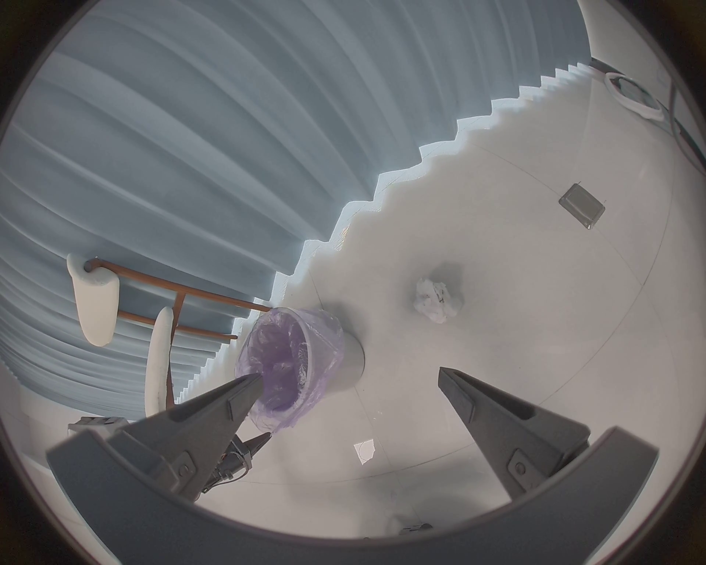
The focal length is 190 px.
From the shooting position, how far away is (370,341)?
1.728 ft

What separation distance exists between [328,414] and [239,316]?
2.078 feet

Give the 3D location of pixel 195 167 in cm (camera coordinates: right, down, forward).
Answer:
(-43.6, -31.9, 38.1)

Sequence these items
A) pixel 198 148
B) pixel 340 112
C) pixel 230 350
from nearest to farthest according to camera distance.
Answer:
1. pixel 198 148
2. pixel 340 112
3. pixel 230 350

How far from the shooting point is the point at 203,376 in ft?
3.519

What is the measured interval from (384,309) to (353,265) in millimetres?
194

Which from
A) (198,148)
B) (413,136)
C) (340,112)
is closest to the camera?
(198,148)

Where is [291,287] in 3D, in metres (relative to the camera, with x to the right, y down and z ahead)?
(-0.263, 0.020, 0.796)

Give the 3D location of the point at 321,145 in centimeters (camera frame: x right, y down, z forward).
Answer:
(-8.8, -38.7, 46.1)

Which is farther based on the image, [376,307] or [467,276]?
[376,307]

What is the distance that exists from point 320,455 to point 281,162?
907mm

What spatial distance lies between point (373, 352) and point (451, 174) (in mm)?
623

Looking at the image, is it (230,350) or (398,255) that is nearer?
(398,255)

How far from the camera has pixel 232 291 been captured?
0.694 m

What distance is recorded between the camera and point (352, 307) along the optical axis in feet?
1.954

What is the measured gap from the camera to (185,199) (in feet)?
1.293

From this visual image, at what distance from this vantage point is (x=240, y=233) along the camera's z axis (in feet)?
1.804

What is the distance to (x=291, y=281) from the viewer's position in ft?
2.648

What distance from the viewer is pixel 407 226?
1.896ft

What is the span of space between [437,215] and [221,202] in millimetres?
657

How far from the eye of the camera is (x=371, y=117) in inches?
17.81

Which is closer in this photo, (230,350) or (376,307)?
(376,307)

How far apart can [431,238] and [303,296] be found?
0.509 m
